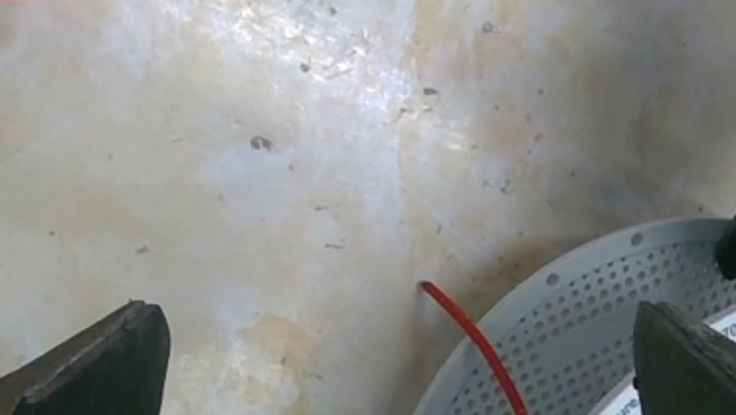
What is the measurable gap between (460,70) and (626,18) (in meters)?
0.069

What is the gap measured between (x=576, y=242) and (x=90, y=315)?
0.159 meters

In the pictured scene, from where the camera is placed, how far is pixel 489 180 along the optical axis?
0.276m

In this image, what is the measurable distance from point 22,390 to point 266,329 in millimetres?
150

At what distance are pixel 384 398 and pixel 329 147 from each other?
3.14 inches

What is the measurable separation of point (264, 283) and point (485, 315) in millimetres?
75

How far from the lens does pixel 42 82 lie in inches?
8.77

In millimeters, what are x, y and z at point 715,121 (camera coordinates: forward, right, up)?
(312, 129, 32)

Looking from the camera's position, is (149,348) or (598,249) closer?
(149,348)

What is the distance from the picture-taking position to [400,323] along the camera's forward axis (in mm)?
267

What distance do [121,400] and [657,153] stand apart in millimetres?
231

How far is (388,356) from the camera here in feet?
0.872

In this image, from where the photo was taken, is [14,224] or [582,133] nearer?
[14,224]

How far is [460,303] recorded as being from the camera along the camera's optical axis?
274 mm

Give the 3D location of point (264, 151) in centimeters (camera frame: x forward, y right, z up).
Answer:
(24.7, -3.0, 1.6)

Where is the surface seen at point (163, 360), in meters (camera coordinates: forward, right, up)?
(0.147, -0.035, -0.026)

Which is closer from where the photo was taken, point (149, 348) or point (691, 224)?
point (149, 348)

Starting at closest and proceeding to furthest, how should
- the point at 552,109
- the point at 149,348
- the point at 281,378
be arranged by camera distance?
the point at 149,348
the point at 281,378
the point at 552,109

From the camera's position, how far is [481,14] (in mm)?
272

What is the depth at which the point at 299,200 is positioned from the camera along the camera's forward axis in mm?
252

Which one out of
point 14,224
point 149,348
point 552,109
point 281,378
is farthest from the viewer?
point 552,109

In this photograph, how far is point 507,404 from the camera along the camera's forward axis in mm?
263

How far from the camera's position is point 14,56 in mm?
220
